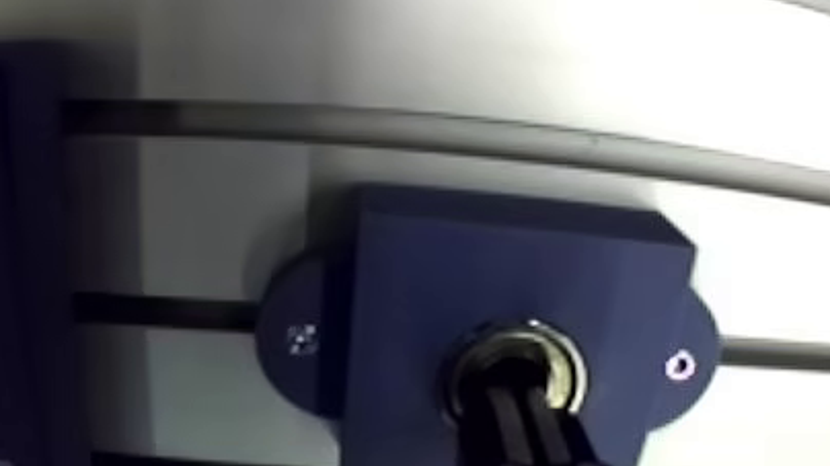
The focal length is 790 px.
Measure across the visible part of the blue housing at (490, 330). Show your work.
Actual size: about 11.3 cm
Opposite edges: (258, 351), (710, 311)
Size in pixels = sqrt((710 - 258)^2 + (351 - 311)^2) = 454 px
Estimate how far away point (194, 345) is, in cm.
20.0
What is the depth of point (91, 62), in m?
0.165
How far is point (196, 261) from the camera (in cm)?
18.9
